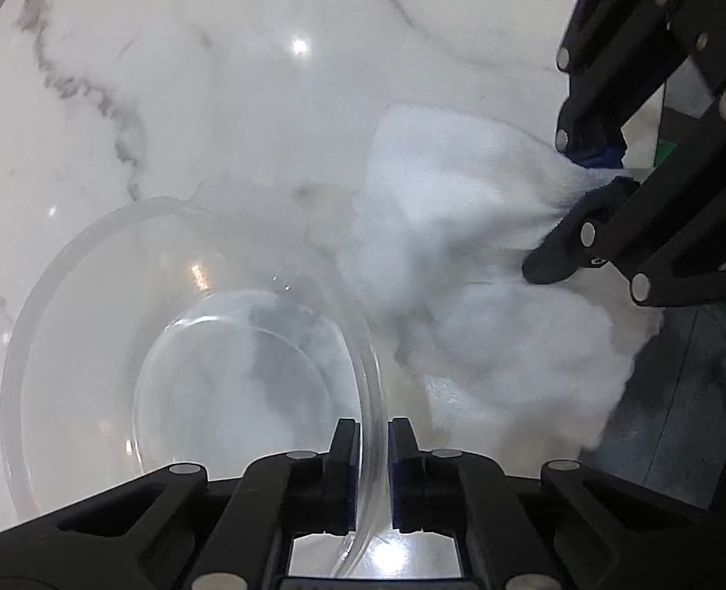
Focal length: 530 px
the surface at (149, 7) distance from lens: 32.3 centimeters
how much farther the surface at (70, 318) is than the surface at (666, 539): 13.6 centimeters
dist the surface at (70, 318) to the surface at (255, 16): 21.0 centimeters
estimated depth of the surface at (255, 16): 29.2 centimeters
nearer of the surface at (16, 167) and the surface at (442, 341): the surface at (442, 341)
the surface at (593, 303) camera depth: 20.0 centimeters
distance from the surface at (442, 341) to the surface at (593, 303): 6.3 centimeters
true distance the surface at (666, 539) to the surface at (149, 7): 40.8 centimeters
